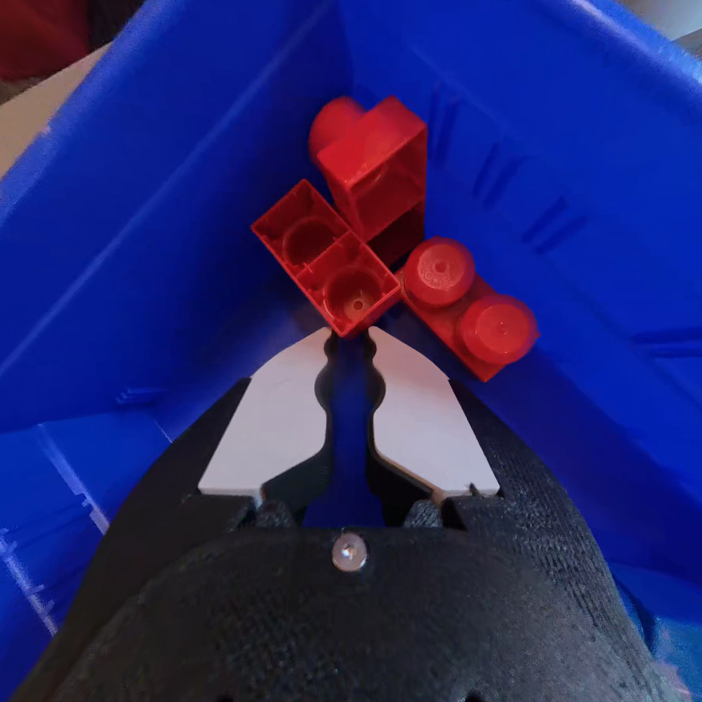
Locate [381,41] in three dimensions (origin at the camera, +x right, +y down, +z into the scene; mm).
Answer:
(9, -89, 85)

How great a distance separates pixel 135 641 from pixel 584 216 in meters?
0.122

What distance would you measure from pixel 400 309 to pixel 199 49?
11.6 centimetres

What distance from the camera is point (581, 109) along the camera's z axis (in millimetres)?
60

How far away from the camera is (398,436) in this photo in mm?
76

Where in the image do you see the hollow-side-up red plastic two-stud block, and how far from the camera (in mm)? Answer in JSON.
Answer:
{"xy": [324, 258], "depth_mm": 109}

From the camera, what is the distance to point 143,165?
0.277 ft

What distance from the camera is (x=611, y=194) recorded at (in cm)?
6.7

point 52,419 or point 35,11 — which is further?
point 35,11

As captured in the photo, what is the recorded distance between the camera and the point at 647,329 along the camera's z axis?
0.086m

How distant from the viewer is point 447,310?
0.132 metres

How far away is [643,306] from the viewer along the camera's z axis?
3.20 inches

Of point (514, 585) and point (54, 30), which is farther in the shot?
point (54, 30)

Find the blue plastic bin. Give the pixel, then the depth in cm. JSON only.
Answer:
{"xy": [151, 190], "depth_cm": 9.1}

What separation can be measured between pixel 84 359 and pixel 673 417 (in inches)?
8.91

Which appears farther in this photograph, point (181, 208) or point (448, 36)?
point (181, 208)

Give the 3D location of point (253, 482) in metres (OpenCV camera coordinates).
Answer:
(-0.021, 0.029, 0.065)

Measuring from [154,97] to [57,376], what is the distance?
112 millimetres

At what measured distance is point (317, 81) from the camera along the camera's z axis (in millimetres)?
98
